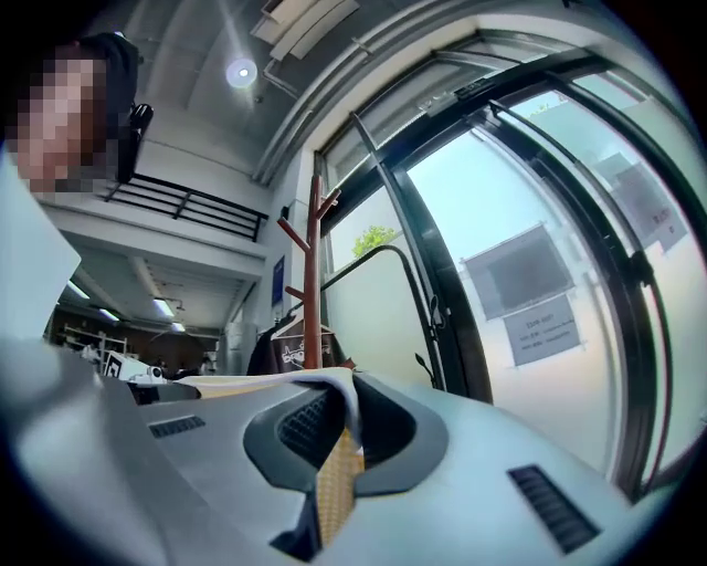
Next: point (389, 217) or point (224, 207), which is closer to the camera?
Of point (389, 217) and point (224, 207), nearest the camera position is point (389, 217).
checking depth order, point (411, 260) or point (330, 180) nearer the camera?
Between point (411, 260) and point (330, 180), the lens is nearest to point (411, 260).
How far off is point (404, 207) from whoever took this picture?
The photo places point (404, 207) at a depth of 0.98 m.
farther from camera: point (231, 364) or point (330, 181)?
Of point (231, 364) and point (330, 181), the camera is farther from point (330, 181).
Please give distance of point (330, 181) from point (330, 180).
Measured in 3D, the distance from point (330, 181) to point (330, 180) is 0.04 m.
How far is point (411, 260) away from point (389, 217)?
distance from point (411, 260) to point (389, 217) is roughly 0.44 m
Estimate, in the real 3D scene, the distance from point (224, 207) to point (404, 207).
The distance separating point (224, 207) and point (404, 207) is roughly 2.95 m.
